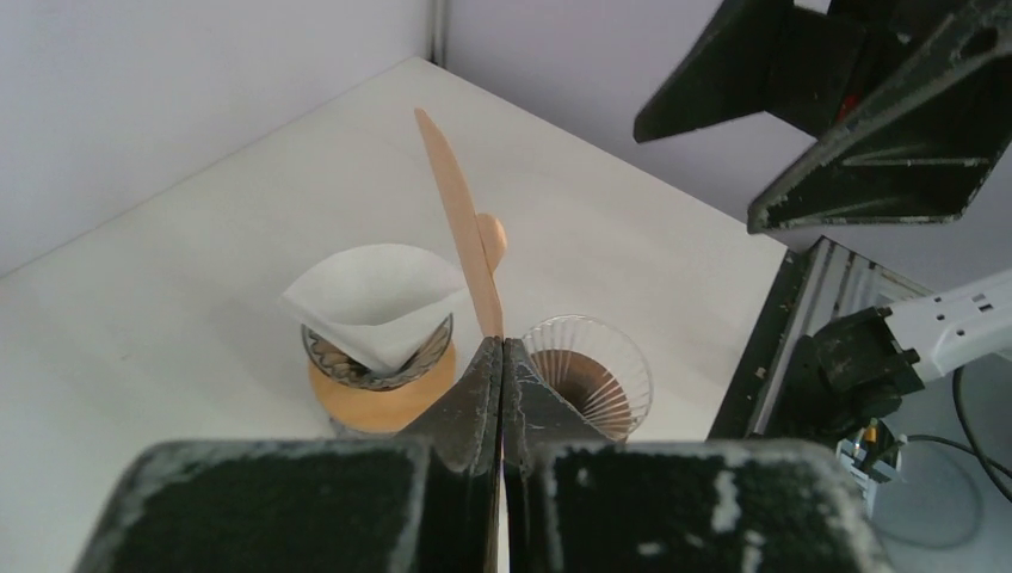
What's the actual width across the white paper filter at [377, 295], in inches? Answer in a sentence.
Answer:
The breadth of the white paper filter at [377, 295] is about 3.6 in.
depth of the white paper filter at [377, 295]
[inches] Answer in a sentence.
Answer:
The camera sees the white paper filter at [377, 295] at a depth of 15.9 in.
